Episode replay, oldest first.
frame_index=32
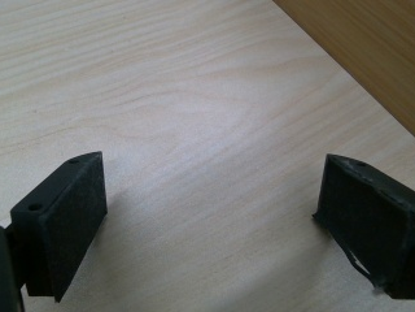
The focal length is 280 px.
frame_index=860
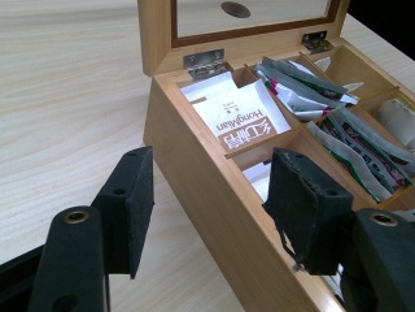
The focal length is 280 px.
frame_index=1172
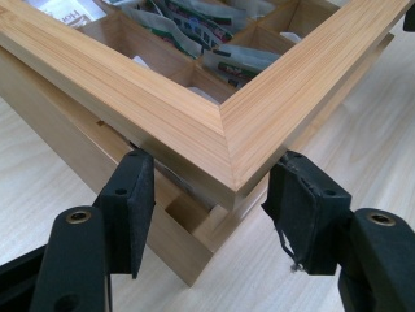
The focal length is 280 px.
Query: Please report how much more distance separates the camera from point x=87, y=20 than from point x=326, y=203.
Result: Point x=87, y=20 is farther by 12.0 cm.
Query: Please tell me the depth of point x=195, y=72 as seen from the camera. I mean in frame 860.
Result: That's 21.2 cm.
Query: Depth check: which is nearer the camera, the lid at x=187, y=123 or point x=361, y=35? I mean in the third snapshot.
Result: The lid at x=187, y=123.
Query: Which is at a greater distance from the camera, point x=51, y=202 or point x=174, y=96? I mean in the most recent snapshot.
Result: Probably point x=51, y=202.
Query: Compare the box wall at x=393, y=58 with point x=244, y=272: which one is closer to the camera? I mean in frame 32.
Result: That would be point x=244, y=272.
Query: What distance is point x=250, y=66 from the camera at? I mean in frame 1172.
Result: 15.3 cm or so.
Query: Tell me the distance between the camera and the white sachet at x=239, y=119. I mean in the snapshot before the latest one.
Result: Depth: 20.4 cm.
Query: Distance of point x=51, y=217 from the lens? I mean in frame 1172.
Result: It's 17.6 cm away.
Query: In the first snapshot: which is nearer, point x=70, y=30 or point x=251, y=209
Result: Point x=251, y=209, I think.
